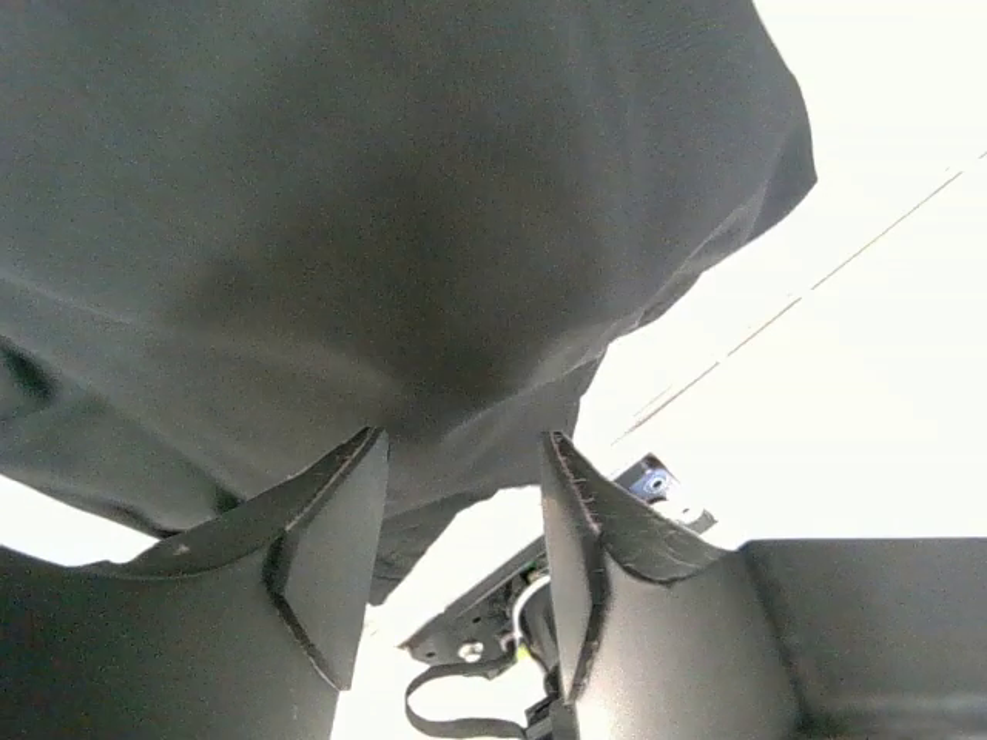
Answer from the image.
How far must the jaws travel forward to reach the level of the black cloth at pixel <299, 222>? -> About 1.9 inches
Does reaching the black cloth at pixel <299, 222> mean moving the hand left or right? -> Left
